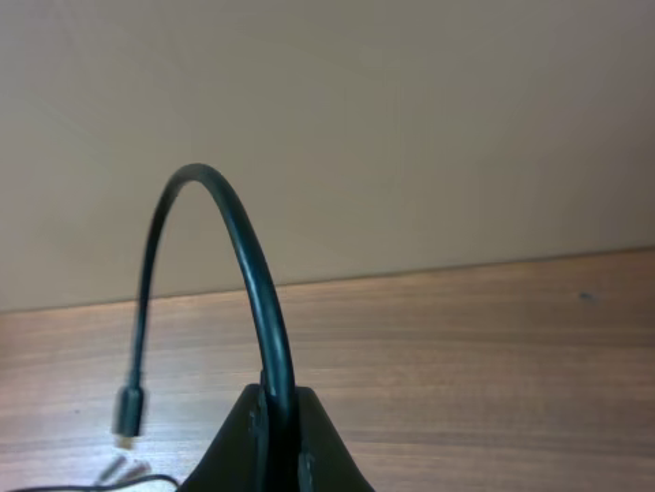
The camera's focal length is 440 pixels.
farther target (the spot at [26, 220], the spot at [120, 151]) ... the spot at [26, 220]
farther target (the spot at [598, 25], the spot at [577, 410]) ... the spot at [577, 410]
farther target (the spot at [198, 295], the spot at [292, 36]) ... the spot at [198, 295]
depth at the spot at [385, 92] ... 42.8 centimetres
